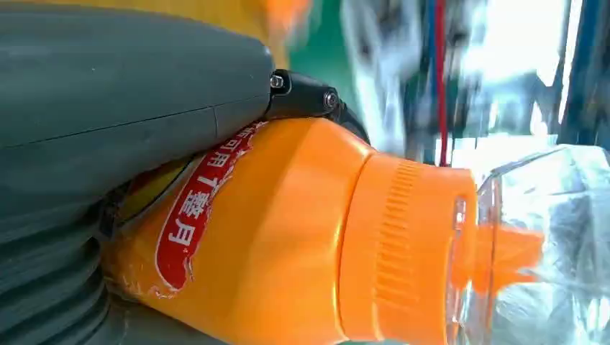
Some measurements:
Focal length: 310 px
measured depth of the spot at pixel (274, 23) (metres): 0.46
